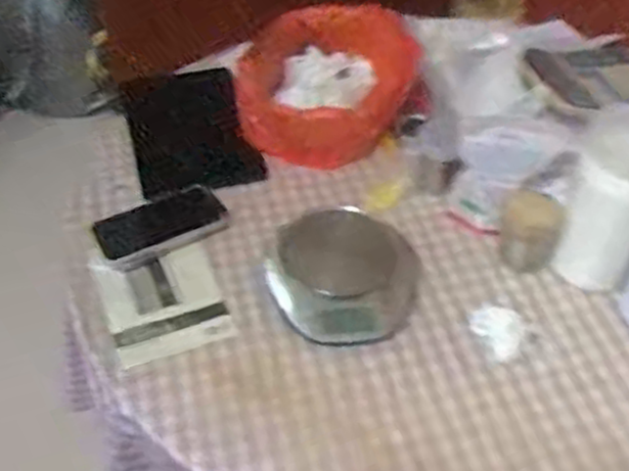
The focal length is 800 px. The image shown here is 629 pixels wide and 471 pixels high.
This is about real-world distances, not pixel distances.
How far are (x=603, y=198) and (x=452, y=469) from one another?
0.34 meters

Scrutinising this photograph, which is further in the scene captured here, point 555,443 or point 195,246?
point 195,246

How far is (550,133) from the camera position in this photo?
871mm

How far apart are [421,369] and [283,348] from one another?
0.14 meters

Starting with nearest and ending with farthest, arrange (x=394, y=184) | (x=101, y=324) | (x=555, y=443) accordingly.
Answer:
1. (x=555, y=443)
2. (x=101, y=324)
3. (x=394, y=184)

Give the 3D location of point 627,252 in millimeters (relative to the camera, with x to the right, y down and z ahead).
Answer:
(336, 19, 869)

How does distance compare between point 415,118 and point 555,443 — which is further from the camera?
point 415,118

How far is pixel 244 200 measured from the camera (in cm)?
101.7

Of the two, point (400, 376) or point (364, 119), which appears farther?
point (364, 119)

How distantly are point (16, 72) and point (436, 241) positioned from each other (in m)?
1.59

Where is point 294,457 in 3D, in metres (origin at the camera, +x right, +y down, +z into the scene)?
(-0.020, 0.213, 0.775)

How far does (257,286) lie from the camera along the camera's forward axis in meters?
0.90

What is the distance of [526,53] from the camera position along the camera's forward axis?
1037 millimetres

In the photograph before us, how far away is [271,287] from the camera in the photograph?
890 mm

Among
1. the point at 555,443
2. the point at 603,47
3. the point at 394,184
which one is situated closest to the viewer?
the point at 555,443

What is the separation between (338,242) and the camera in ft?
3.04

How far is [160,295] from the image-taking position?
89.7cm

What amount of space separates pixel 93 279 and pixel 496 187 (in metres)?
0.47

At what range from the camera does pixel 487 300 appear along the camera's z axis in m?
0.89

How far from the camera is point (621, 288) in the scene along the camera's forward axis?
88.9 cm

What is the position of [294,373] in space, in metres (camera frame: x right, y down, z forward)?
(-0.021, 0.143, 0.833)

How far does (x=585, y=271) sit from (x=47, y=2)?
4.891 ft

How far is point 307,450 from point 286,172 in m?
0.38
